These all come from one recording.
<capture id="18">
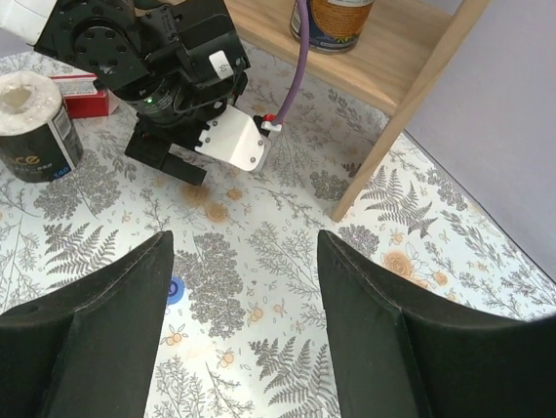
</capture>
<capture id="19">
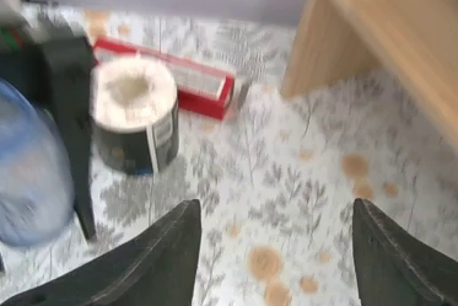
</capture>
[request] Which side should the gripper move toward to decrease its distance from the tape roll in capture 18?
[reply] Left
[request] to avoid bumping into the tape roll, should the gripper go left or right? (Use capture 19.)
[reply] Right
